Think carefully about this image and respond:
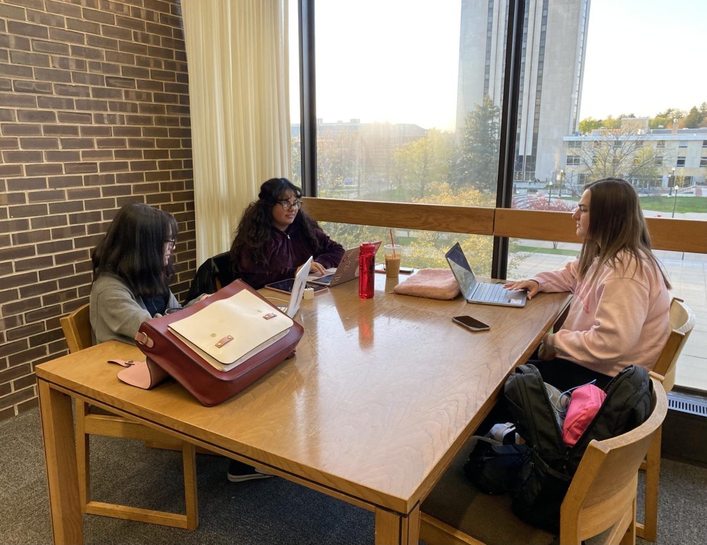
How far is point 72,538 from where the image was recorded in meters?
1.57

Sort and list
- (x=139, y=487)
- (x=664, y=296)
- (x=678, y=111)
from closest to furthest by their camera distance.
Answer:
(x=664, y=296) → (x=139, y=487) → (x=678, y=111)

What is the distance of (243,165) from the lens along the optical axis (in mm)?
3320

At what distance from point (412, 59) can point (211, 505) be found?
252 cm

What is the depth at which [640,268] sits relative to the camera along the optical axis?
5.41 ft

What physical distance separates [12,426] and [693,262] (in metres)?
3.23

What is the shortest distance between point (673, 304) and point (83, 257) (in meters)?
2.67

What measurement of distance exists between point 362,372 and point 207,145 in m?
2.31

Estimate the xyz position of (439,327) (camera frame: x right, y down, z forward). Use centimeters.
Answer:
(28, 18, 173)

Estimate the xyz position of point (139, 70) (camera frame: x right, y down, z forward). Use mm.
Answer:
(-1181, -1114, 2949)

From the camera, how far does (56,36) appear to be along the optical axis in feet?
8.23

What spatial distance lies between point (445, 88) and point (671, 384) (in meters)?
1.97

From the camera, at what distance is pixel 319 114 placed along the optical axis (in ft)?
11.5

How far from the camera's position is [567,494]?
1.01 m

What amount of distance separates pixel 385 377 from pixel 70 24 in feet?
7.85

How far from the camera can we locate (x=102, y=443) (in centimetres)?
230

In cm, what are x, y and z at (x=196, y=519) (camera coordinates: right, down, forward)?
(-52, 82, 178)

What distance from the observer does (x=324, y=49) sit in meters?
3.41

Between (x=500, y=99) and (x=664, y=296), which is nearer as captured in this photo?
(x=664, y=296)

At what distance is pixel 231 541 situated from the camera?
174cm

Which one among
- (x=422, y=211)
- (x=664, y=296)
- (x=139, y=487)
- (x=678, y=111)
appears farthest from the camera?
(x=422, y=211)

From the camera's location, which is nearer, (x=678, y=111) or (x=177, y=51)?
(x=678, y=111)

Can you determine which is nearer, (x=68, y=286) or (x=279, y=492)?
(x=279, y=492)
